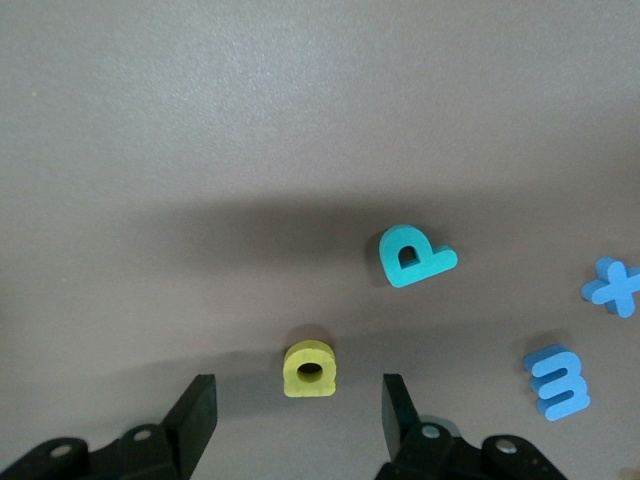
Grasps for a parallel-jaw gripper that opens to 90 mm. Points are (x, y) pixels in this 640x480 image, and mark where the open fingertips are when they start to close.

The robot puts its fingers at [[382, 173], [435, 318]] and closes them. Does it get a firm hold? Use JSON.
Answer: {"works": true}

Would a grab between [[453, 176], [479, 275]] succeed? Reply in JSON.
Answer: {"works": false, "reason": "misses"}

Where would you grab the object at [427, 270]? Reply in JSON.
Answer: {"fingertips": [[396, 197], [428, 295]]}

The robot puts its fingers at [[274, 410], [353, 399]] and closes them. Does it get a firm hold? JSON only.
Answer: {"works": false, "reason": "slips"}

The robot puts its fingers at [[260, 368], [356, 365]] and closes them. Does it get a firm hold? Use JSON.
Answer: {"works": true}

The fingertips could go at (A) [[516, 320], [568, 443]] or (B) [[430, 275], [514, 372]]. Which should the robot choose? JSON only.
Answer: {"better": "A", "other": "misses"}

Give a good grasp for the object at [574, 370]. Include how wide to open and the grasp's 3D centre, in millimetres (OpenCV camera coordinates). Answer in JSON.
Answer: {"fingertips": [[517, 333], [590, 419]], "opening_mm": 69, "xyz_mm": [116, 67, 192]}

